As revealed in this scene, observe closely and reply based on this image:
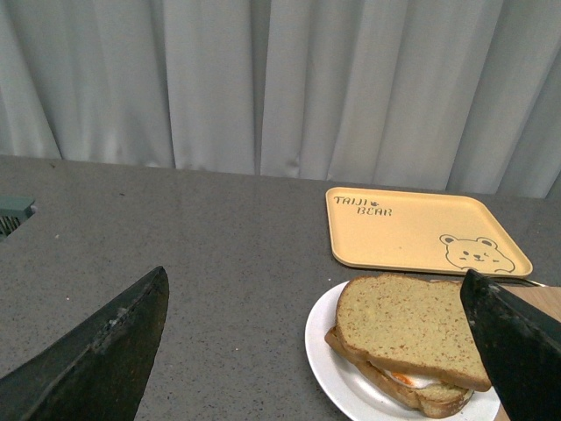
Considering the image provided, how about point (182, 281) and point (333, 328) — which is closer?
point (333, 328)

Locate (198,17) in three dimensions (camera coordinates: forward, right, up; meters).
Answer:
(0.589, -0.138, 0.335)

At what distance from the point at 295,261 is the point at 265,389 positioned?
8.13 inches

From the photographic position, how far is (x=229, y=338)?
15.89 inches

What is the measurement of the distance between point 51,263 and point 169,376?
0.270 meters

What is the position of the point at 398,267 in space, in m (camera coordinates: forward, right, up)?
(0.516, 0.175, -0.077)

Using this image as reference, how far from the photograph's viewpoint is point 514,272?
52.9 centimetres

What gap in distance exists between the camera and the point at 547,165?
2.326 ft

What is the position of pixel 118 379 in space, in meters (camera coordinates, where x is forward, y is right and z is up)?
(0.075, -0.035, -0.035)

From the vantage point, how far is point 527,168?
727mm

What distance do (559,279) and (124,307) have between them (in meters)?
0.645

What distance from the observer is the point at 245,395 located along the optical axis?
1.141 ft

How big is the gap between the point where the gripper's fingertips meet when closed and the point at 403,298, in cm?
30.6

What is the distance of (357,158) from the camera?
717 millimetres

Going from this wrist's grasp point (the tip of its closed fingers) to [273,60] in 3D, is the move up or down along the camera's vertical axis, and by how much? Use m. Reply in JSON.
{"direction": "up", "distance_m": 0.289}

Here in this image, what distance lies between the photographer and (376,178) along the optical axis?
0.747 meters

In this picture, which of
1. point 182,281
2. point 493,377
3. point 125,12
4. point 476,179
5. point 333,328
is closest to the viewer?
point 493,377

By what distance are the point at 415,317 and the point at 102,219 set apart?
1.668 ft

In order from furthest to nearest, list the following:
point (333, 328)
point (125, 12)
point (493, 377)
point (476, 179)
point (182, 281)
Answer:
point (476, 179), point (125, 12), point (182, 281), point (333, 328), point (493, 377)

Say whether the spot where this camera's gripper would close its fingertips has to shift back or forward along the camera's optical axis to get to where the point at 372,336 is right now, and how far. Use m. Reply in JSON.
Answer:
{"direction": "forward", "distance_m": 0.240}

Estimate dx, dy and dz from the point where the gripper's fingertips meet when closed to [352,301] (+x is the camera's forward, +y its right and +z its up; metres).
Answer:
(0.277, 0.068, -0.074)

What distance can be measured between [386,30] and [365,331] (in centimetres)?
48.7

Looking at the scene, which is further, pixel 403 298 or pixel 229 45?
pixel 229 45

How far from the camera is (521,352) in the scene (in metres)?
0.077

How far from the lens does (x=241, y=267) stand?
509 mm

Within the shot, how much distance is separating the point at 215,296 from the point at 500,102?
2.038ft

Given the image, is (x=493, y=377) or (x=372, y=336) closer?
(x=493, y=377)
